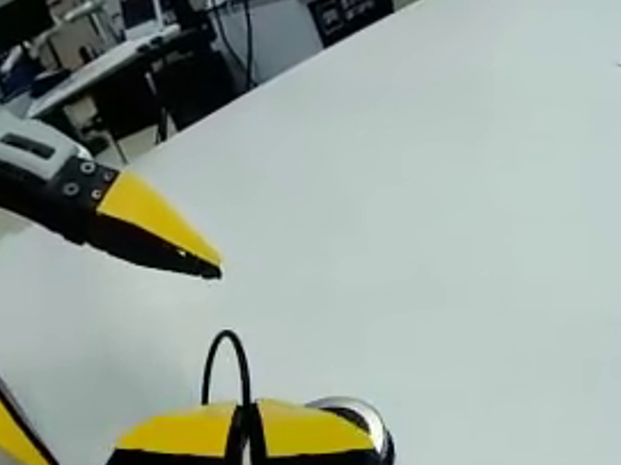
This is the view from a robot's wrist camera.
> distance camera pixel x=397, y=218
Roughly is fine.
About 29 cm.
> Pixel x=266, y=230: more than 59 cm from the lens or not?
Nope.
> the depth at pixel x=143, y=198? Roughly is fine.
About 16 cm.
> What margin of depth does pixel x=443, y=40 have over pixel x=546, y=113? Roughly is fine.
About 23 cm.
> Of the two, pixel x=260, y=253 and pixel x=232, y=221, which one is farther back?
Pixel x=232, y=221.
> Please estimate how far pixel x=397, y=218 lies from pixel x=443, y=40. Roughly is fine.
About 36 cm.
